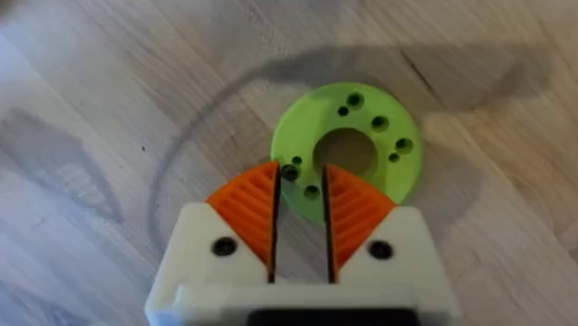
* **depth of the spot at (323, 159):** 21.4 centimeters
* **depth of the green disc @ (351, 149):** 21.7 centimeters
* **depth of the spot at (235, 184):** 17.9 centimeters
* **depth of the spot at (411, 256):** 14.0 centimeters
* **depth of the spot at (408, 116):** 18.9 centimeters
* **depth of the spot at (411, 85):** 20.3 centimeters
